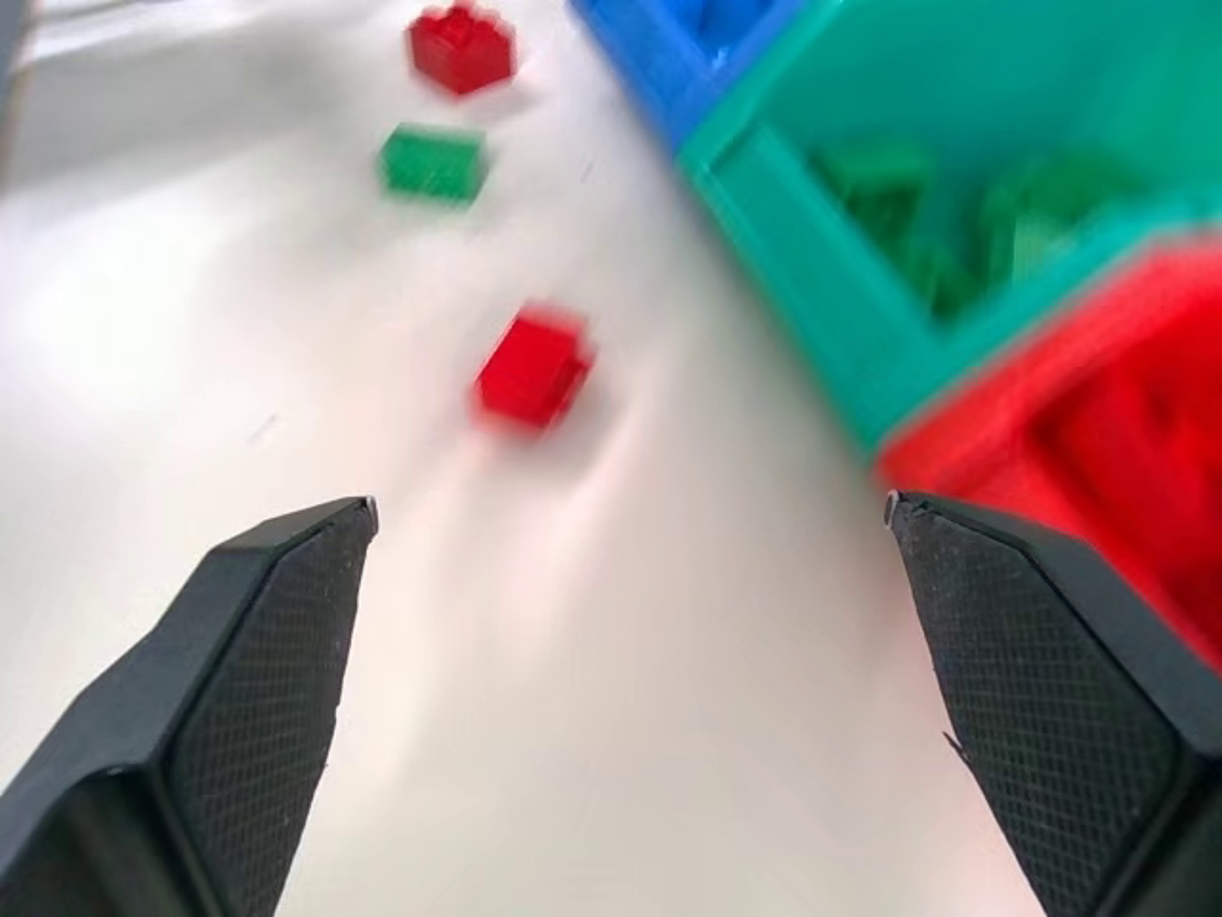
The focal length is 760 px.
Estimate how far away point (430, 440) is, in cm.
21.2
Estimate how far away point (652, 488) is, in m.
0.205
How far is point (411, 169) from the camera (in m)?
0.256
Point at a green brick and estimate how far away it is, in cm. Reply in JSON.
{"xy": [426, 161], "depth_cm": 25.4}
